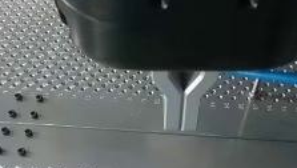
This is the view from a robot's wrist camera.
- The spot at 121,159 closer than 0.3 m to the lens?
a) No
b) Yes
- a
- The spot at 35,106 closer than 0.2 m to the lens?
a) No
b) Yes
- a
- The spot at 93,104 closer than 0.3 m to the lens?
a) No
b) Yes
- a
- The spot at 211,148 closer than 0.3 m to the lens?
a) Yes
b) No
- b
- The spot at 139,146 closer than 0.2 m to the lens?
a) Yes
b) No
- b
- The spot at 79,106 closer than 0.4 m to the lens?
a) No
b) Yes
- a
